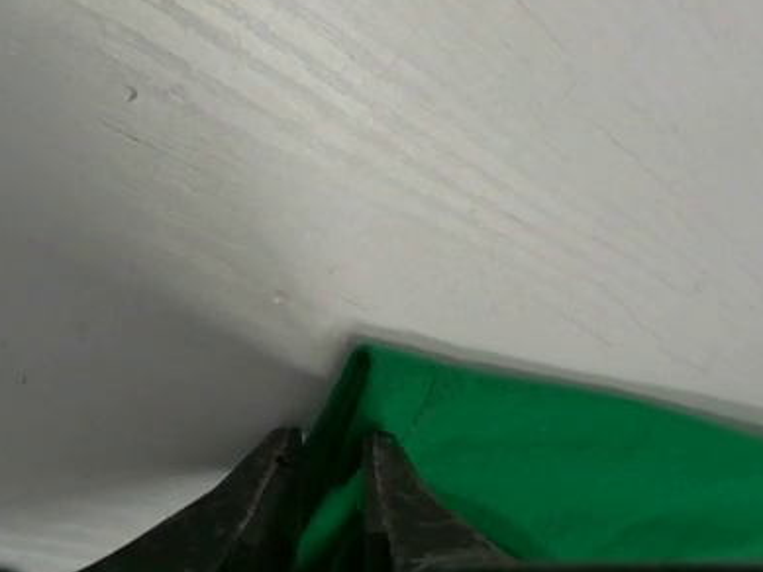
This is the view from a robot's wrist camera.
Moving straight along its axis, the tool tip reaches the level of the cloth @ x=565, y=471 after 2.3 cm.
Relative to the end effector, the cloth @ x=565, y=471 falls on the right.
